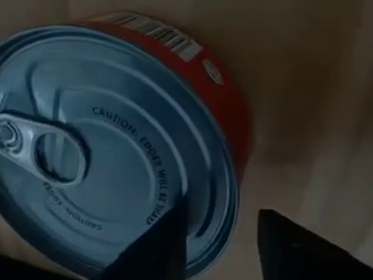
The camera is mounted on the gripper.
Tell me if the red-sided can at (101, 152) is further right than the fingers. Return a boolean.
False

Give the depth of the red-sided can at (101, 152) relative to the camera.
100 millimeters

